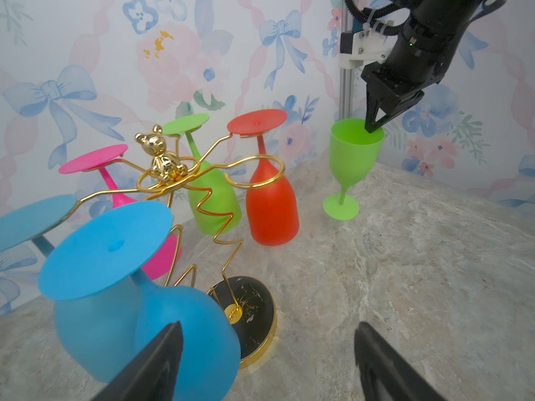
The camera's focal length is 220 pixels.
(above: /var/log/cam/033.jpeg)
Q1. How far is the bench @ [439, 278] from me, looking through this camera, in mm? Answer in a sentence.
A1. The bench @ [439, 278] has a depth from the camera of 410 mm.

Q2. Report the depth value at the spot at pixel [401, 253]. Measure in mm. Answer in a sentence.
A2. Seen from the camera, the spot at pixel [401, 253] lies at a depth of 465 mm.

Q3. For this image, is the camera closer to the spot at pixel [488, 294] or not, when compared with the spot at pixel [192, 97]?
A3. yes

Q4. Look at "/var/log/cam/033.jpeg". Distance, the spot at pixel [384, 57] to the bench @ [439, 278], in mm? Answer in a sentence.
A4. The Euclidean distance from the spot at pixel [384, 57] to the bench @ [439, 278] measures 366 mm.

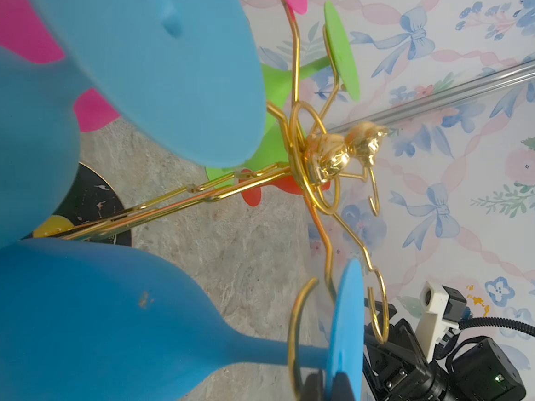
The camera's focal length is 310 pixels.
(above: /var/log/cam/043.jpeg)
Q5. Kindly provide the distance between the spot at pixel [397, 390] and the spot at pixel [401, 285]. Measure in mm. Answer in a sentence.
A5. A string stretched from the spot at pixel [397, 390] to the spot at pixel [401, 285] would measure 476 mm.

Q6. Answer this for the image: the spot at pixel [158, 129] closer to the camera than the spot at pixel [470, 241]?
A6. yes

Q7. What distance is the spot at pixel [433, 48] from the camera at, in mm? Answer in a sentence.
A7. The range from the camera to the spot at pixel [433, 48] is 653 mm.

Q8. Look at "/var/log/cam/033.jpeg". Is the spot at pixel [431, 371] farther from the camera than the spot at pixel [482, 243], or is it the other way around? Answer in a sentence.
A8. When the spot at pixel [431, 371] and the spot at pixel [482, 243] are compared by camera distance, the farther is the spot at pixel [482, 243].

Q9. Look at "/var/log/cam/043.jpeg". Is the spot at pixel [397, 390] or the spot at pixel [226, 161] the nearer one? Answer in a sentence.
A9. The nearer to the camera, of the spot at pixel [397, 390] and the spot at pixel [226, 161], is the spot at pixel [226, 161].

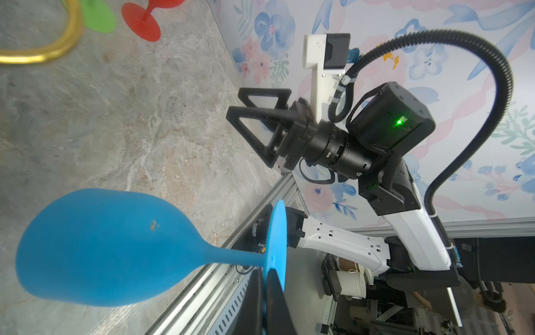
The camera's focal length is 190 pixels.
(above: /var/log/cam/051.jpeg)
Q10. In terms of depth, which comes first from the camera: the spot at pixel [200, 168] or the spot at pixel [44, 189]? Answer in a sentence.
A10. Comparing the spot at pixel [200, 168] with the spot at pixel [44, 189], the nearer to the camera is the spot at pixel [44, 189].

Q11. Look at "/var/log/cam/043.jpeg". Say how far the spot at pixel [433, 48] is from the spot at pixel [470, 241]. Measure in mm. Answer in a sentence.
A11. The spot at pixel [433, 48] and the spot at pixel [470, 241] are 444 mm apart.

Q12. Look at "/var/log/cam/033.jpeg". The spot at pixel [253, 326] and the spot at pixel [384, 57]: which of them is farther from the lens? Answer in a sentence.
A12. Between the spot at pixel [253, 326] and the spot at pixel [384, 57], the more distant from the lens is the spot at pixel [253, 326].

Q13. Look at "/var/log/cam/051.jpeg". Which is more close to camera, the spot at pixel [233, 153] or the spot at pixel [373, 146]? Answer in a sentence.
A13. Between the spot at pixel [233, 153] and the spot at pixel [373, 146], the one more in the foreground is the spot at pixel [373, 146].

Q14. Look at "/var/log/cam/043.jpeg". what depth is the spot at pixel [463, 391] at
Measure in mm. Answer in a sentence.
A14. The camera sees the spot at pixel [463, 391] at a depth of 350 mm.

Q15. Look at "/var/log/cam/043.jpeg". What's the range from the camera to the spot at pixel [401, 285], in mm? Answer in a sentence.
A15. The estimated depth of the spot at pixel [401, 285] from the camera is 772 mm.

